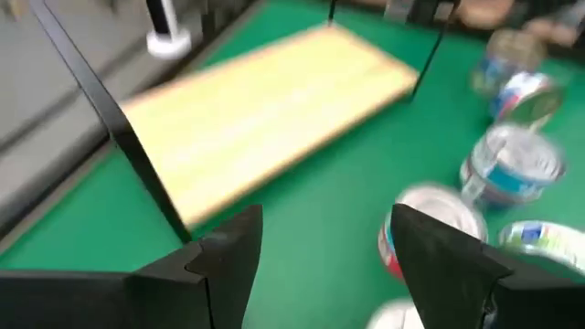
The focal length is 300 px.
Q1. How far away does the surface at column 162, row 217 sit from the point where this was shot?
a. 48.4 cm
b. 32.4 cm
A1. b

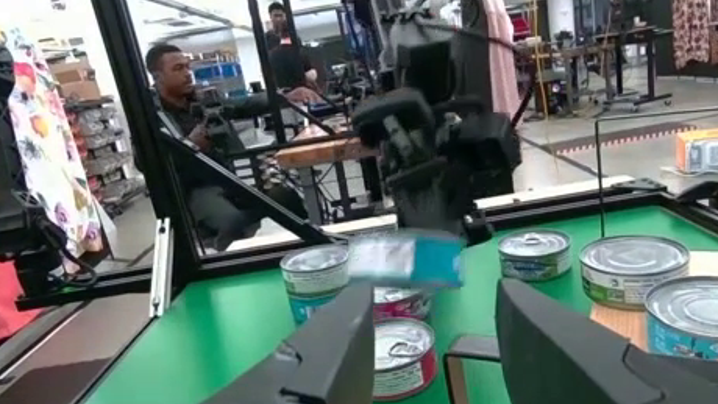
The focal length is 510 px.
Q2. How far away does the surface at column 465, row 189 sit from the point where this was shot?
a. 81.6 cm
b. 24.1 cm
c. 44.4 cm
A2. c

